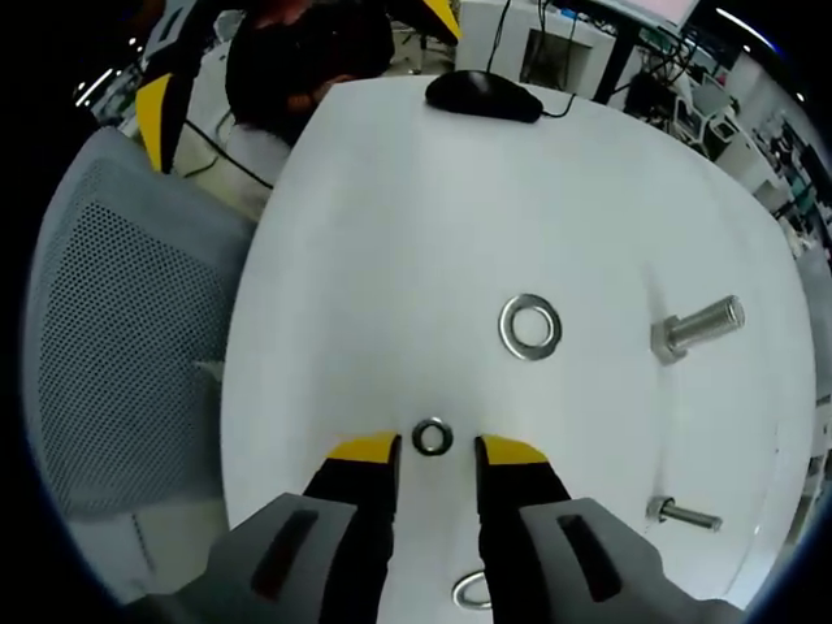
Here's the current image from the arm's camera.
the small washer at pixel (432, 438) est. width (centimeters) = 1.9
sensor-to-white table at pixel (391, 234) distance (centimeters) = 15.5
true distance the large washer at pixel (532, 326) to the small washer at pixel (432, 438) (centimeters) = 7.5
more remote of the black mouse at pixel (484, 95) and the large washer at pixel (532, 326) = black mouse
